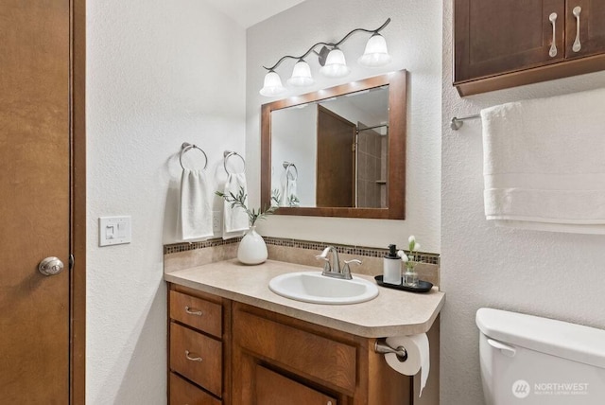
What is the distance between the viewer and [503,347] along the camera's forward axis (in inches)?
36.0

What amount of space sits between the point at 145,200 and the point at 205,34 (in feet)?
3.32

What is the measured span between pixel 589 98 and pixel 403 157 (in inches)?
25.3

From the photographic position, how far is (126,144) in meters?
1.36

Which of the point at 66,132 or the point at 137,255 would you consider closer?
the point at 66,132

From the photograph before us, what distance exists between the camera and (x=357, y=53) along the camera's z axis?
153 cm

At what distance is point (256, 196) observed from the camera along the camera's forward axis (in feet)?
6.41

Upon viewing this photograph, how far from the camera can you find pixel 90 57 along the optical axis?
1248mm

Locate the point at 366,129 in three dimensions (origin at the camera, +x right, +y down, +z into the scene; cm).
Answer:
(32, -37, 150)

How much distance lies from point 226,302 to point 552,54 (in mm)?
1408

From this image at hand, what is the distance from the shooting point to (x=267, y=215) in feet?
6.23

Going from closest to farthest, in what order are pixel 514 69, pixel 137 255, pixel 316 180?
pixel 514 69, pixel 137 255, pixel 316 180

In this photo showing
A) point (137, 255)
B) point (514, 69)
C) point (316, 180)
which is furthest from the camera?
point (316, 180)

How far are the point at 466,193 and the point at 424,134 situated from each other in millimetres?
345

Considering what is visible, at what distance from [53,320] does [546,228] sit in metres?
1.75

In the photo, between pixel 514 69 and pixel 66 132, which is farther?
pixel 66 132

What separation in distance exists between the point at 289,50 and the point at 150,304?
1.59 m

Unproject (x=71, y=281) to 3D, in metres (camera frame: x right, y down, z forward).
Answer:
(-0.91, 0.31, 1.17)

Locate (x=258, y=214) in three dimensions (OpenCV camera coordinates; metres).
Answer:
(-0.27, 0.07, 1.81)

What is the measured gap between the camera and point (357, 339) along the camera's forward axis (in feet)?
3.03

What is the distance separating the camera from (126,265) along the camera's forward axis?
1.36 metres

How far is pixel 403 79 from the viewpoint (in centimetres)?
138
